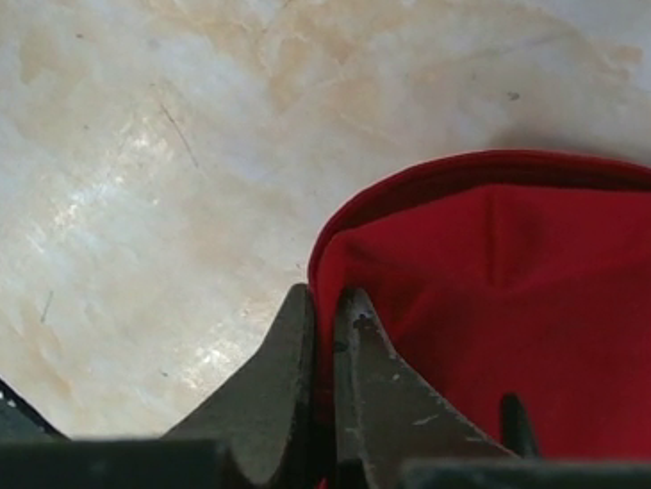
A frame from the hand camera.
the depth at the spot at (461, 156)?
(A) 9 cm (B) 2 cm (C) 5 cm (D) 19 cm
(D)

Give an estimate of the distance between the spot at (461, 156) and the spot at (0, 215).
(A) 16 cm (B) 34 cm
(A)

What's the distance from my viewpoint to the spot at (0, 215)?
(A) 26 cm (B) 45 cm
(A)

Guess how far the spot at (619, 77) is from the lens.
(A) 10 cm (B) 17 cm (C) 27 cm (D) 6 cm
(B)

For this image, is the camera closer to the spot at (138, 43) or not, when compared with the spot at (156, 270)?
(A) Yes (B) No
(A)

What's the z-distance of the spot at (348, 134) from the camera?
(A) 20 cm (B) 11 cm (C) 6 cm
(A)

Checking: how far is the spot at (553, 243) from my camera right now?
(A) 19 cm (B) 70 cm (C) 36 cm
(A)

